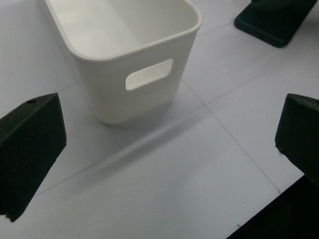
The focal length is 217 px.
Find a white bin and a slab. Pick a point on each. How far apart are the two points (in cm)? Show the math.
White bin: pixel (129, 55), depth ≈ 13.4 cm
Slab: pixel (275, 20), depth ≈ 30.0 cm
Gap across the image ≈ 20.8 cm
Depth gap = 30.0 - 13.4 = 16.6 cm
Total distance = √(gap across the image² + depth gap²) = √(20.8² + 16.6²) = 26.6 cm
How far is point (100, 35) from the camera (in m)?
0.28
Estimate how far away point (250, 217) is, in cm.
17.7
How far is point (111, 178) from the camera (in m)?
0.18
